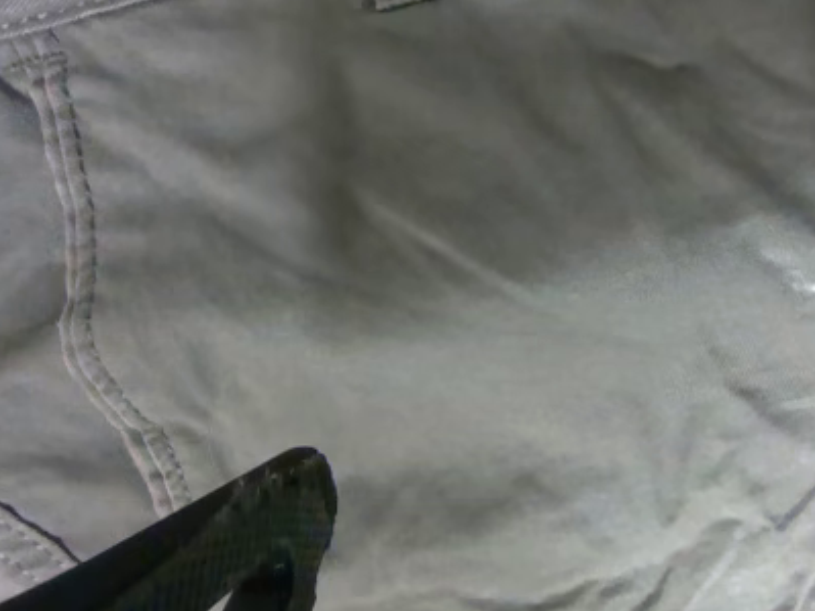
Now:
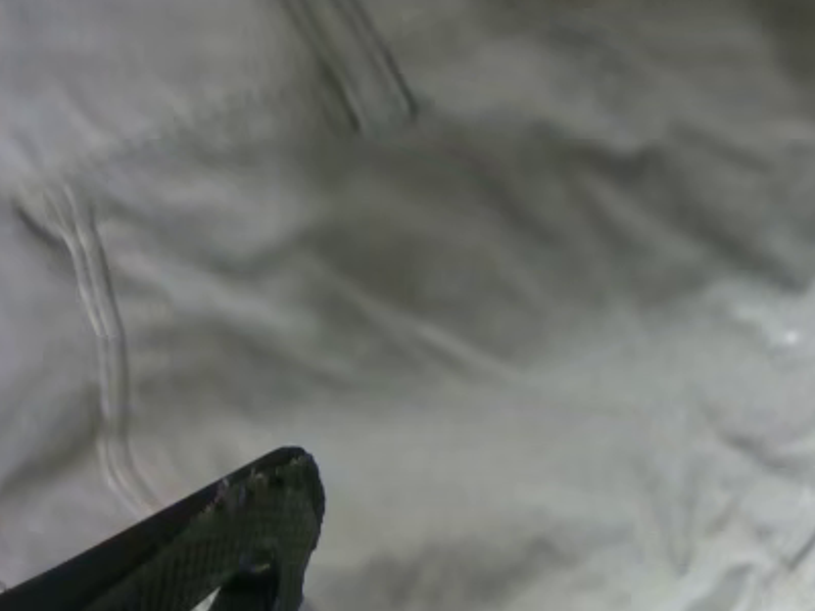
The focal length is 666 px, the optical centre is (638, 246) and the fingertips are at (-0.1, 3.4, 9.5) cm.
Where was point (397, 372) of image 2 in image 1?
[392, 280]
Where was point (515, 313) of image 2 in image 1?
[529, 229]
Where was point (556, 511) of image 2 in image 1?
[545, 447]
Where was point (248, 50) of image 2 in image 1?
out of view
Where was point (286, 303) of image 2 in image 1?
[278, 191]
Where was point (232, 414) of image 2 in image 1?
[210, 308]
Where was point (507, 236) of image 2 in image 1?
[527, 143]
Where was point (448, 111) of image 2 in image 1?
out of view
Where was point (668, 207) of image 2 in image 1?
[703, 132]
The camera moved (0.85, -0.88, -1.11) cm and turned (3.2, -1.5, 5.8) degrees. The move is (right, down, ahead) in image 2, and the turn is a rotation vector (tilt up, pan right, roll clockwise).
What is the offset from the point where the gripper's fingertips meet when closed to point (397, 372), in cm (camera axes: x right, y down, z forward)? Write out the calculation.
Same point in image 1: (392, 280)
Lens distortion: small
Without the rotation = (392, 280) rotated by (-3.2, 1.5, -5.8) degrees = (417, 341)
Shift in y = 341 - 372 = -31 px
Pixels from centre = 341 - 246 = 95 px
Depth = (focal length * move down - pixels from centre * move ahead) / shift = (666 * (-0.88) - 95 * (-1.11)) / (-31) = (-586.08 - (-105.45)) / (-31) = -480.63 / (-31) = 15.5 cm
Right of the camera = (x - centre x) * depth / focal length = (397 - 638) * 15.5 / 666 = -5.6 cm
Down from the camera = (y - centre y) * depth / focal length = (372 - 246) * 15.5 / 666 = 2.9 cm
From the fingertips = (right, down, depth) - fingertips = (-5.6, 2.9, 15.5) - (-0.1, 3.4, 9.5) = (-5.5, -0.5, 6.0) cm
If I closed now, would that point be between the fingertips? no
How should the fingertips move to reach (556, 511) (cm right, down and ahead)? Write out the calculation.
Same point in image 1: (545, 447)
Lens distortion: small
Without the rotation = (545, 447) rotated by (-3.2, 1.5, -5.8) degrees = (584, 495)
Shift in x = 584 - 556 = 28 px
Pixels from centre = 584 - 638 = -54 px
Depth = (focal length * move right - pixels from centre * move ahead) / shift = (666 * 0.85 - (-54) * (-1.11)) / 28 = (566.1 - 59.94) / 28 = 506.16 / 28 = 18.1 cm
Right of the camera = (x - centre x) * depth / focal length = (556 - 638) * 18.1 / 666 = -2.2 cm
Down from the camera = (y - centre y) * depth / focal length = (511 - 246) * 18.1 / 666 = 7.2 cm
From the fingertips = (right, down, depth) - fingertips = (-2.2, 7.2, 18.1) - (-0.1, 3.4, 9.5) = (-2.1, 3.8, 8.6) cm
If I closed now, would that point be between the fingertips? no
